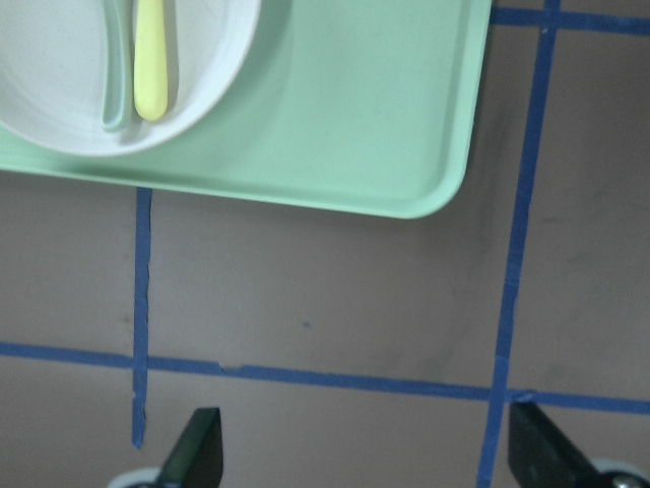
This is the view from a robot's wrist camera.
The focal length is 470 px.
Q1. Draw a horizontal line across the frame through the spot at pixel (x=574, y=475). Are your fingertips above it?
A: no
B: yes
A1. B

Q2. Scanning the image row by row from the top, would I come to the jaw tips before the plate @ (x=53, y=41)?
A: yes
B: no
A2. B

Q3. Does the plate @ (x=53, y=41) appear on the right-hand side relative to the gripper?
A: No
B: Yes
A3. A

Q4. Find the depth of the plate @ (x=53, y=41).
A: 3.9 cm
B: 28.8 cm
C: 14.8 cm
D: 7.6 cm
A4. B

